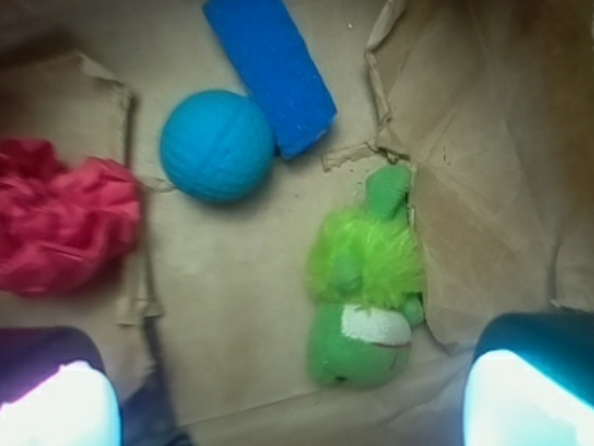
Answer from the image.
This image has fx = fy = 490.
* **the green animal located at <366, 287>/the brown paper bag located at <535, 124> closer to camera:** The green animal
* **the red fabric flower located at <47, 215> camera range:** 0.140 m
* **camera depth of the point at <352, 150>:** 0.192 m
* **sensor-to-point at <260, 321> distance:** 0.187 m
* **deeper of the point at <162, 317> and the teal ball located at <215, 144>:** The point at <162, 317>
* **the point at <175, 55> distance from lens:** 0.189 m
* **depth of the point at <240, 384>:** 0.185 m
